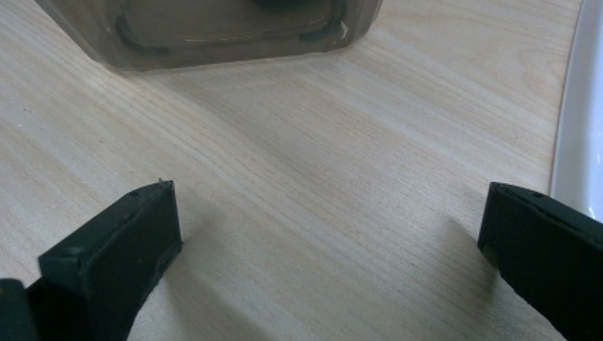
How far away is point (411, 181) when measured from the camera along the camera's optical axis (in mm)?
108

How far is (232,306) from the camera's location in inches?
3.55

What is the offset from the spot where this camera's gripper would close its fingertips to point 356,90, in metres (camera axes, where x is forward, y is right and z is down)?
(0.014, 0.014, -0.039)

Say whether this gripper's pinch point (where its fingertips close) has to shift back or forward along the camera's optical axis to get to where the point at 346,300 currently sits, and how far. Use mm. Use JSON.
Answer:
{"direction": "back", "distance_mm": 21}

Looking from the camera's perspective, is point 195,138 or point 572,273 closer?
point 572,273

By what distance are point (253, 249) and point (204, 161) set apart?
0.037 m

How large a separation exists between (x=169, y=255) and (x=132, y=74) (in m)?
0.088

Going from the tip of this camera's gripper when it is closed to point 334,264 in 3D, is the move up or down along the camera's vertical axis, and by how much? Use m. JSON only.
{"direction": "down", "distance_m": 0.023}

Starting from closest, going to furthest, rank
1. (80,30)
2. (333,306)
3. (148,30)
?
(333,306) < (80,30) < (148,30)

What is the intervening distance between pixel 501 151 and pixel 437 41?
5.8 centimetres

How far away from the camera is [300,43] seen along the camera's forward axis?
13.5cm

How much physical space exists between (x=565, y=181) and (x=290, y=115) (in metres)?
0.099

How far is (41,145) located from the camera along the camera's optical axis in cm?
11.4

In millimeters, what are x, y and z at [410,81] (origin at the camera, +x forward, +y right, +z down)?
(128, 45, -37)

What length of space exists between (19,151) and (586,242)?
6.59 inches

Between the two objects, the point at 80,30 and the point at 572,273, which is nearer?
the point at 572,273

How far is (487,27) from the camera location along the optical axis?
143 millimetres

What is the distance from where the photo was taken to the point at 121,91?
12.6 centimetres

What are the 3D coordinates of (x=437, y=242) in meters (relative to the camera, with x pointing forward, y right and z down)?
(0.098, 0.044, 0.023)

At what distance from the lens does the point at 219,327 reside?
8.8 centimetres

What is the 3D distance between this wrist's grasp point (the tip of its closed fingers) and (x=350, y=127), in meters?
0.026

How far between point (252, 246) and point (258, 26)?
9.9 centimetres

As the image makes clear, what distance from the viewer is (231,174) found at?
109mm

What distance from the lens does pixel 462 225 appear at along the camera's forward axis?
10.1 centimetres

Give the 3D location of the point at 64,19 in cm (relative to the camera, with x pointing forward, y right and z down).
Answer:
(10.6, -8.2, -5.2)

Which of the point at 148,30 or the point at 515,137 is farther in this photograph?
the point at 148,30

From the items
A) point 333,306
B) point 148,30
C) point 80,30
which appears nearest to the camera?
point 333,306
